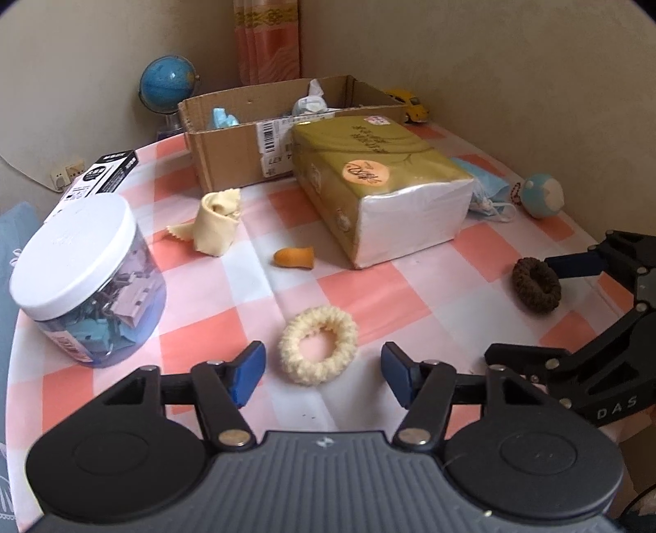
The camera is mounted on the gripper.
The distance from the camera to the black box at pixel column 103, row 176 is 28.8 centimeters.
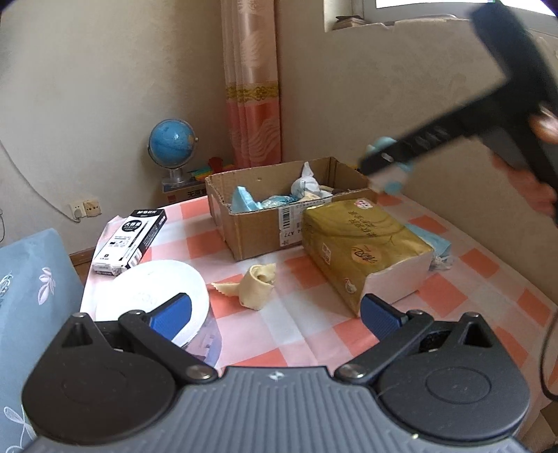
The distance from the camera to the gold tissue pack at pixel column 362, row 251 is 23.7 centimeters.
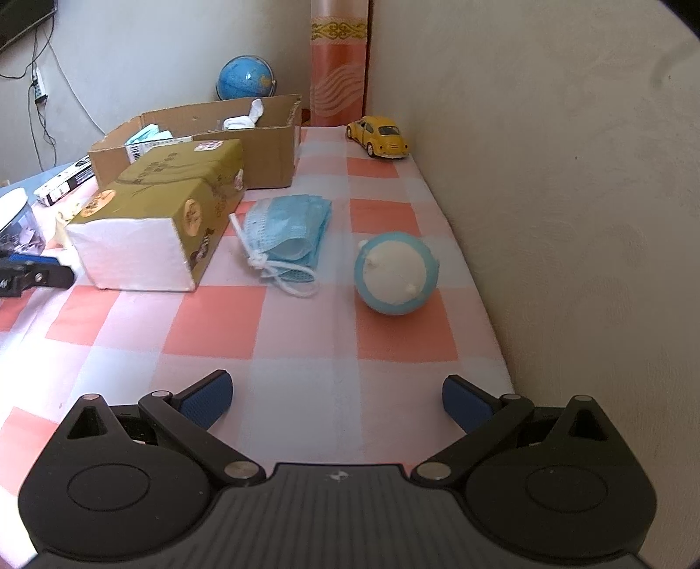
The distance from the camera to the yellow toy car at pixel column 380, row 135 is 35.3 centimeters.
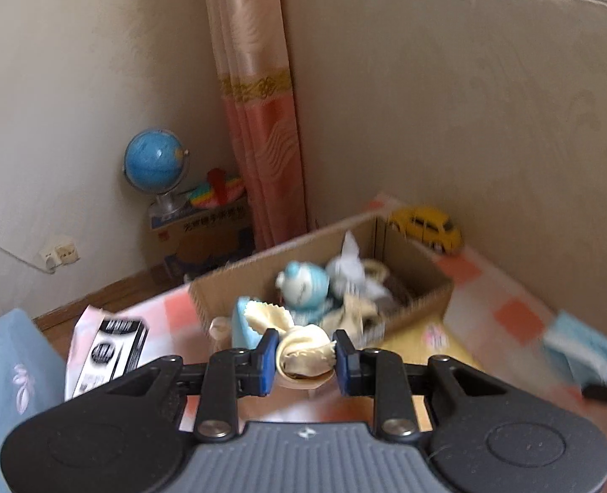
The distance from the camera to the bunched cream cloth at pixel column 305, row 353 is 13.3 centimeters.
